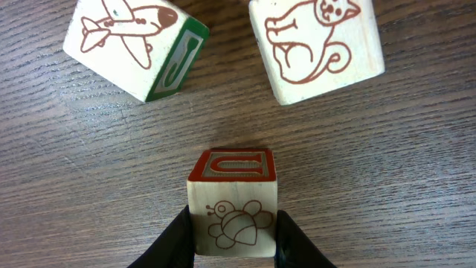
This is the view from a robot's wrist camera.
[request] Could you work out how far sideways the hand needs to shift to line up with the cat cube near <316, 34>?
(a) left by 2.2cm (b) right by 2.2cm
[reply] (b)
